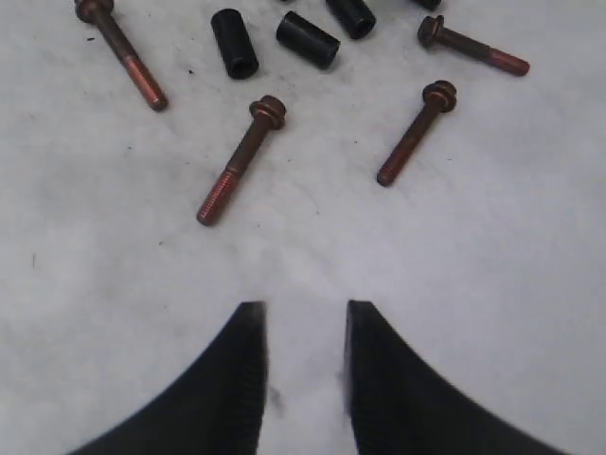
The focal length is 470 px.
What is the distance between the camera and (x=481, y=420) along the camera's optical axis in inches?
2.73

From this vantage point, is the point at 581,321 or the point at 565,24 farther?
the point at 565,24

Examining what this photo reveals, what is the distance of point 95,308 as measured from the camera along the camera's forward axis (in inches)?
7.77

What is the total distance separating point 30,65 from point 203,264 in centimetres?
13.7

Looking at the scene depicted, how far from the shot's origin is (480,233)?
25.1 cm

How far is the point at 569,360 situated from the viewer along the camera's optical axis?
232 millimetres

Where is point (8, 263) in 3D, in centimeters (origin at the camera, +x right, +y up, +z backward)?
(-12.4, -2.4, -19.8)

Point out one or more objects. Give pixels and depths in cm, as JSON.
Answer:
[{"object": "black sleeves", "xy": [235, 43], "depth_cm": 25.3}]

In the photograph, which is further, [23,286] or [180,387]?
[23,286]

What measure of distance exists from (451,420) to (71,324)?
0.171 metres

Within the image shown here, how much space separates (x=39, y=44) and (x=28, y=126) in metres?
0.051

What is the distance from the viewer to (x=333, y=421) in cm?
19.8

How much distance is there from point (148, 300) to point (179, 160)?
0.232 feet

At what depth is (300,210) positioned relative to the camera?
235 millimetres

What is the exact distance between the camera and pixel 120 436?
0.064 metres

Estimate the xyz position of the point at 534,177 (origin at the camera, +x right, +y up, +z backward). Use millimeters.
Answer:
(134, 17, -275)

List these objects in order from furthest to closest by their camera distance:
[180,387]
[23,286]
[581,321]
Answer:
1. [581,321]
2. [23,286]
3. [180,387]

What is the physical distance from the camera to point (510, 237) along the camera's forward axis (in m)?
0.254
